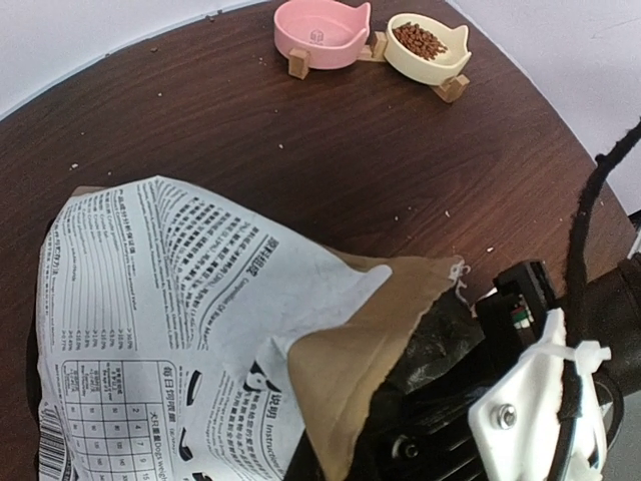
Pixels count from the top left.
Operator: What depth would a depth sensor at the camera report for the pale yellow bowl at column 426, row 45?
[A] 69.0 cm
[B] 110.5 cm
[C] 43.0 cm
[D] 26.9 cm
Robot: [C] 43.0 cm
Operator: depth from camera for the pink bowl at column 323, row 32
[A] 40.9 cm
[B] 21.5 cm
Robot: [A] 40.9 cm
Operator: Tell me which of point column 405, row 46 and point column 307, row 213 sits nearer to the lens.
[A] point column 307, row 213
[B] point column 405, row 46
Robot: [A] point column 307, row 213
Operator: Estimate the camera's range to point column 563, row 190.
[A] 43.7 cm
[B] 82.9 cm
Robot: [A] 43.7 cm
Operator: What margin of depth does point column 524, row 92 have over point column 485, row 179?
[A] 15.0 cm
[B] 5.8 cm
[C] 9.4 cm
[D] 3.6 cm
Robot: [C] 9.4 cm
Operator: Is point column 610, row 297 farther from the camera than point column 382, row 22, or is it the other way around?
[A] point column 610, row 297
[B] point column 382, row 22
Robot: [B] point column 382, row 22
Operator: I need the actual distance from the pale yellow bowl at column 426, row 45 to the pink bowl at column 323, row 32, not the on-screen one.
[A] 15.6 cm
[B] 6.7 cm
[C] 10.2 cm
Robot: [A] 15.6 cm
